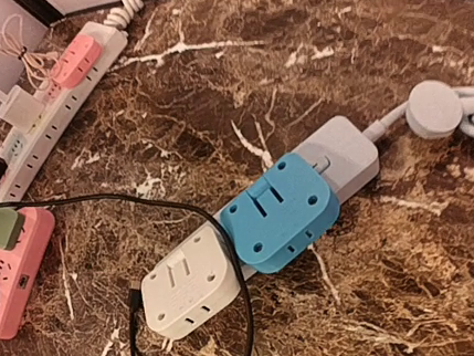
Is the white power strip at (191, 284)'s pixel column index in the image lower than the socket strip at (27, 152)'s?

no

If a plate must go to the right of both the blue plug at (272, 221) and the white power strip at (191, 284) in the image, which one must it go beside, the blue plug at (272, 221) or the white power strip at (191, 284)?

the blue plug

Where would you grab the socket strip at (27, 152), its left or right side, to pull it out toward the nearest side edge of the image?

left

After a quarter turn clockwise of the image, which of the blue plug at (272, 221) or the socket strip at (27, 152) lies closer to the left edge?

the blue plug

